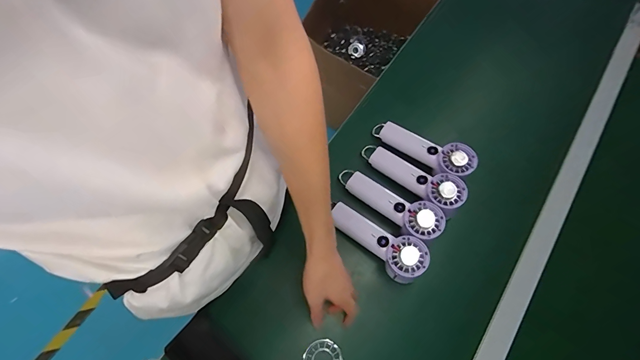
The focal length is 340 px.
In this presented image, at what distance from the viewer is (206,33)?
246 mm

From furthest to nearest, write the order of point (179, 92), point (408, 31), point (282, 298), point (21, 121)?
1. point (408, 31)
2. point (282, 298)
3. point (179, 92)
4. point (21, 121)

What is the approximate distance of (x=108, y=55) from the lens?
19.4 cm

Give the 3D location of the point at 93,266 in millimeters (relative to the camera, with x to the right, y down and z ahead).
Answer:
(-206, 78, 306)

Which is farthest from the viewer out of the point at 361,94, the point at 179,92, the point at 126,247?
the point at 361,94

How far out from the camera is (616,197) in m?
0.52

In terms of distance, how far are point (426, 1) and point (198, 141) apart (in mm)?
1053

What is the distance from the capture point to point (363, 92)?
103.9 centimetres

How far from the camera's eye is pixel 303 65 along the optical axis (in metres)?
0.31

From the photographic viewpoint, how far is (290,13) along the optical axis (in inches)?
11.32

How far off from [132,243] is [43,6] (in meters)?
0.20

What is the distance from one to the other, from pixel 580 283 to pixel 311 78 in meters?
0.61

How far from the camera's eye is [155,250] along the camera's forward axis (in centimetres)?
31.0

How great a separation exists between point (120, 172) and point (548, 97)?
3.921 ft

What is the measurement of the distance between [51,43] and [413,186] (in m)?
0.52

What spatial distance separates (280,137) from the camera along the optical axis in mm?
346

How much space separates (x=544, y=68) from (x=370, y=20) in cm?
62.2

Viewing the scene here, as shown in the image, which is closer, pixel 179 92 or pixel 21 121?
pixel 21 121

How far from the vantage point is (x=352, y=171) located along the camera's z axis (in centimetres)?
60.8

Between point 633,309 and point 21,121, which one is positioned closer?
point 21,121

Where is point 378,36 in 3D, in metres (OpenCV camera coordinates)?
(0.234, -0.577, 1.359)

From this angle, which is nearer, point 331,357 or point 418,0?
point 331,357

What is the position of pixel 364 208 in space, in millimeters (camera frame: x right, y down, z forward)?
(78, 50, 588)
